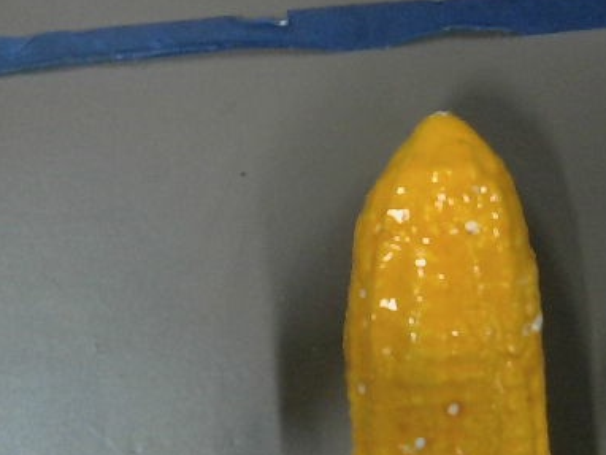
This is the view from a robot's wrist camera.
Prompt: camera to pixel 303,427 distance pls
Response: 17.1 centimetres

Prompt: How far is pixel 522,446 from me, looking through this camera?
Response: 13.3 centimetres

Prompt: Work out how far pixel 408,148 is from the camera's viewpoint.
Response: 14.2 centimetres

